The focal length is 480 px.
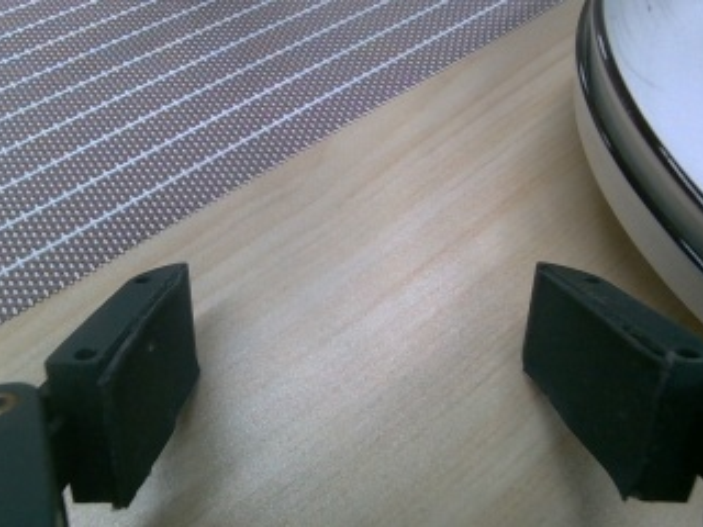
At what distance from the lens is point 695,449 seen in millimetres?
66

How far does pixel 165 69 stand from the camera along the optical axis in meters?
0.147

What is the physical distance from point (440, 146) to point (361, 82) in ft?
0.111

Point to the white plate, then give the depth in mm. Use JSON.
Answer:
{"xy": [693, 141], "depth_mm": 124}

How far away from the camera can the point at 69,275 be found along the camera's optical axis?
11.1 cm

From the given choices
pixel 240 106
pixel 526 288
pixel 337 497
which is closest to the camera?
pixel 337 497

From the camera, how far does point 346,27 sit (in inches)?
6.38

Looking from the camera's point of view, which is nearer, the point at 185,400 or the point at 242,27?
the point at 185,400

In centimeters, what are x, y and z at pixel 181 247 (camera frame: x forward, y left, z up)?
(11.7, 4.3, 0.4)

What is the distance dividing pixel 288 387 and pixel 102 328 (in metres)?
0.046

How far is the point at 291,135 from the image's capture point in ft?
0.450

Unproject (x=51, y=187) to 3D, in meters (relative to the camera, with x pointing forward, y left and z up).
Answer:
(0.123, 0.082, 0.021)

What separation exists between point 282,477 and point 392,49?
13.3 centimetres

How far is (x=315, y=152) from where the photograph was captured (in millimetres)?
135

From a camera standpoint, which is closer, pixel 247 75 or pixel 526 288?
pixel 526 288

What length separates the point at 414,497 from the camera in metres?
0.094

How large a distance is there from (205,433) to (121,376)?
39 millimetres

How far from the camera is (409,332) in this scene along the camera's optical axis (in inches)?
4.36
